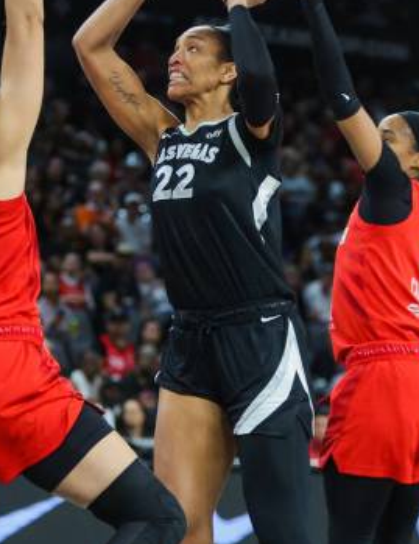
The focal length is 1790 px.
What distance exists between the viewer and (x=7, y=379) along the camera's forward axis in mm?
5198

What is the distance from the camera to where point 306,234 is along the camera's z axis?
72.4ft

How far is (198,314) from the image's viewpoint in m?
5.77

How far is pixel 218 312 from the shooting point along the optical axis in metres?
5.73

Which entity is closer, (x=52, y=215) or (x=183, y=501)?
(x=183, y=501)

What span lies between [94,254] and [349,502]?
12682 mm

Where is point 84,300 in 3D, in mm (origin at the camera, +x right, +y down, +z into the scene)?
(-1229, 276, 17621)

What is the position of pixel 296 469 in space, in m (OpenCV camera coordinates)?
(0.27, 0.62, 5.58)

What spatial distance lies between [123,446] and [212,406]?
1.60 ft

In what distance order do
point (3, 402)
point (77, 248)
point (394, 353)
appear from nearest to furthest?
point (3, 402), point (394, 353), point (77, 248)

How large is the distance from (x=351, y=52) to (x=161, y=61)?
4.56 metres

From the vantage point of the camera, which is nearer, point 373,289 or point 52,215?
point 373,289

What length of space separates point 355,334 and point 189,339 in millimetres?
683

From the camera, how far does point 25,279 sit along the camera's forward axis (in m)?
5.41

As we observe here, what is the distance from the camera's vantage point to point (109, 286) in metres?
18.1

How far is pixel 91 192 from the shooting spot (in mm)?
19748

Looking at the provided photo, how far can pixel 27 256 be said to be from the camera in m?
5.43

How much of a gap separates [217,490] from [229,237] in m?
0.82

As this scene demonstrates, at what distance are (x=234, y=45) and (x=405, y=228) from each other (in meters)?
0.95

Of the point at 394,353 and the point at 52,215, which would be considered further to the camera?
the point at 52,215

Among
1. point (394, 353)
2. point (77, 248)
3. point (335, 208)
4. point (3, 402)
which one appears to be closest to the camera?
point (3, 402)

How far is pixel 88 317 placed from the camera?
1737 centimetres

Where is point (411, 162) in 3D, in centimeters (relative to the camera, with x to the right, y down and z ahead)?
(73, -39, 643)
